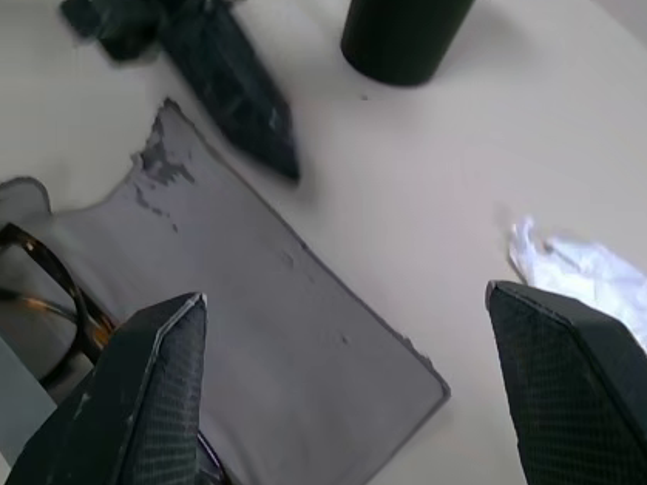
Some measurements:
Q: What is the depth value of pixel [57, 298]? A rough figure will do. Say it as you would aloud.
A: Twenty centimetres.
Q: What distance separates pixel [247, 57] from the camera? A rough figure will do. Say it as you would aloud.
A: Twenty-four centimetres.
Q: distance from camera to pixel [111, 465]? A rough figure will do. Say it as you would aloud.
A: Six centimetres.
Q: the depth at pixel [599, 436]? A rough figure will do. Say it as you would aloud.
A: Seven centimetres.
Q: Pixel [141, 170] vs pixel [460, 6]: is the first one nearer the camera?
A: Yes.
Q: For the log: distance between pixel [599, 436] and pixel [460, 6]? A rough figure will do. Say it as you would aloud.
A: Thirty-one centimetres.
Q: Give me the depth of pixel [411, 471]. A rough figure will do. Say it as you would aloud.
A: Twenty centimetres.
